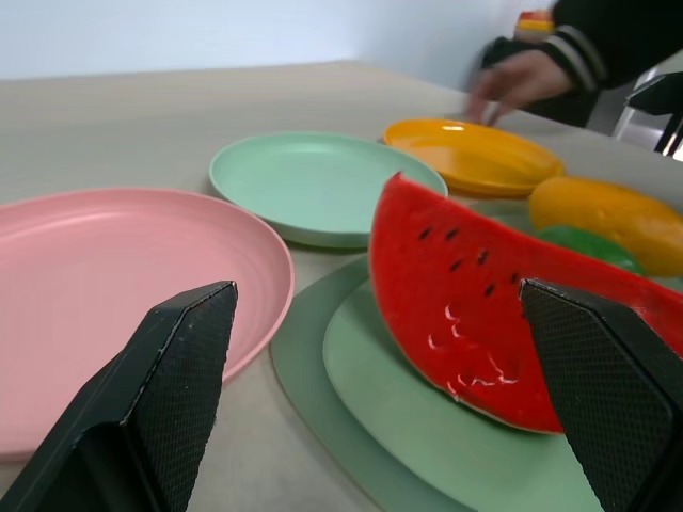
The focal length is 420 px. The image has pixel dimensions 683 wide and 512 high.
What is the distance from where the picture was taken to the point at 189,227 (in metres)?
0.28

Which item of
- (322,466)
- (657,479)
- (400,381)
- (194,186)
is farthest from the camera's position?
(194,186)

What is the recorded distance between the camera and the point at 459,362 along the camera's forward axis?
0.18m

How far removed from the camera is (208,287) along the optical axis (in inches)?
3.63

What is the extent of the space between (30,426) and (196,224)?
0.15 metres

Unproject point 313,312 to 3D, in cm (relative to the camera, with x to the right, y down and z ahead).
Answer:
(-1.6, 3.0, 23.6)

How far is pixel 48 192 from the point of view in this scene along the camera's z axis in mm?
316

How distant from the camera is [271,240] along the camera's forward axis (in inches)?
9.56

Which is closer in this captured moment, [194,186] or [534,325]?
[534,325]

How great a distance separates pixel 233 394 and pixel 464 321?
107mm

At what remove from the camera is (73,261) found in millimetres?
247

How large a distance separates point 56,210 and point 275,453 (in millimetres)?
220

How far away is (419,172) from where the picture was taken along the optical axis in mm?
367

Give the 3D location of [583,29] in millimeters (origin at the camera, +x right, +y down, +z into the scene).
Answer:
(275, -262, 472)

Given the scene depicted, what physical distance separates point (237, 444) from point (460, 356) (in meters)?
0.10

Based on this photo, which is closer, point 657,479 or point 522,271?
point 657,479

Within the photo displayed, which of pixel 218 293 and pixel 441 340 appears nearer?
pixel 218 293

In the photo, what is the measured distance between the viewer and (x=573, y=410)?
0.261 feet

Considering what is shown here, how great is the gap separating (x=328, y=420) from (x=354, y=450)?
0.02 meters

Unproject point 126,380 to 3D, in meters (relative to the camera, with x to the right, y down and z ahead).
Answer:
(-0.032, 0.018, 0.062)

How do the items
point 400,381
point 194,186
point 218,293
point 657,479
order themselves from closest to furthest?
1. point 657,479
2. point 218,293
3. point 400,381
4. point 194,186

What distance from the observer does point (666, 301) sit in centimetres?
14.3
